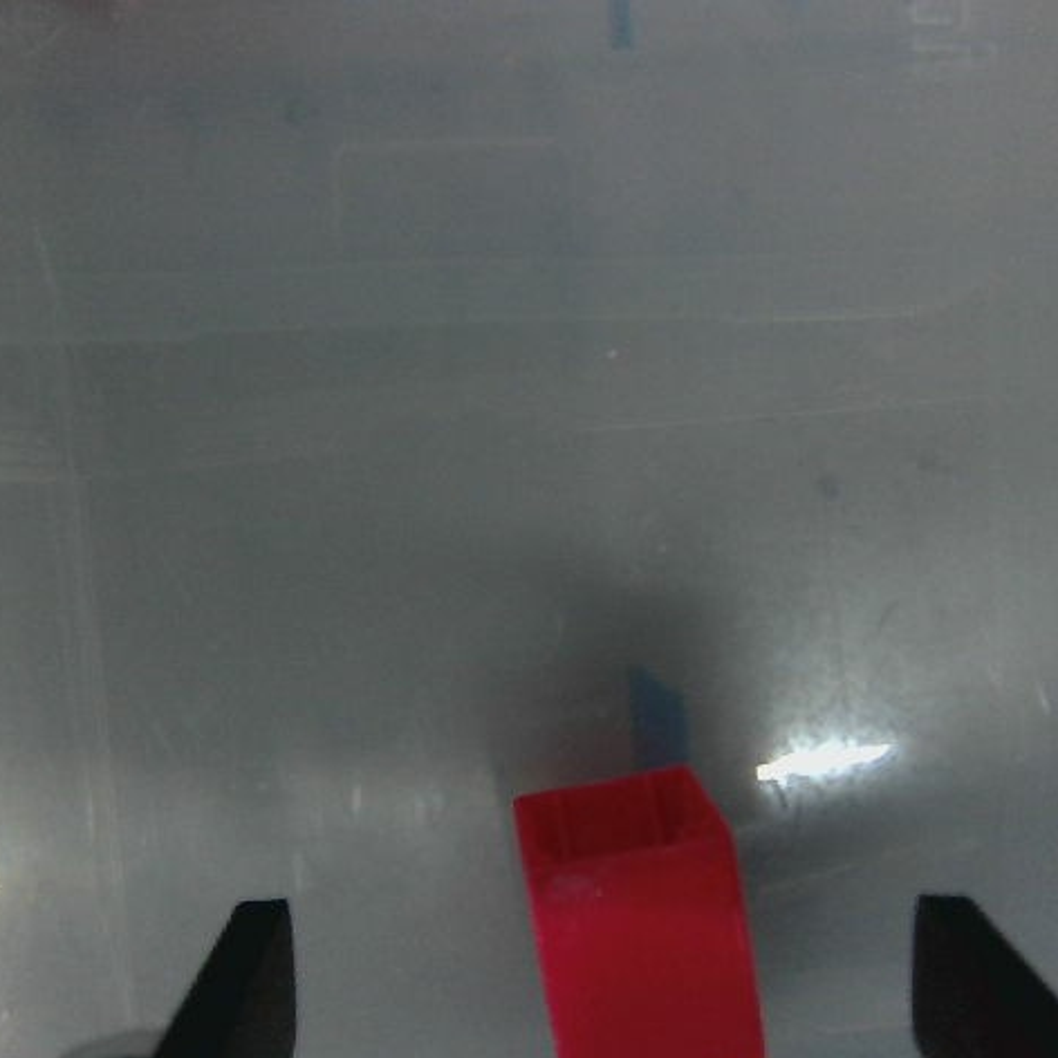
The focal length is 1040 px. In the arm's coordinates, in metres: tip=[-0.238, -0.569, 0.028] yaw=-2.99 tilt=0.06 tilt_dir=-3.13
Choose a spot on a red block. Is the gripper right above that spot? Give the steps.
Red block: at (639, 940)
Spot straight below the gripper: (608, 914)
Error right in the picture ≈ 0.003 m
Error up in the picture ≈ 0.000 m
Picture right, in the arm's axes = (cos(yaw), sin(yaw)) = (cos(-2.99), sin(-2.99)) = (-0.989, -0.151)
Picture up, in the arm's axes = (-sin(yaw), cos(yaw)) = (0.151, -0.989)
Move = error right × picture right + error up × picture up = 0.003 × (-0.989, -0.151) + 0.000 × (0.151, -0.989) = (-0.003, 0.000) m
Goal = tip + move = (-0.238, -0.569) + (-0.003, 0.000) = (-0.241, -0.569) m
Distance to move = √((-0.003)² + 0.000²) = 0.003 m
Lined up (within 0.02 m)? 0.003 < 0.02, so yes
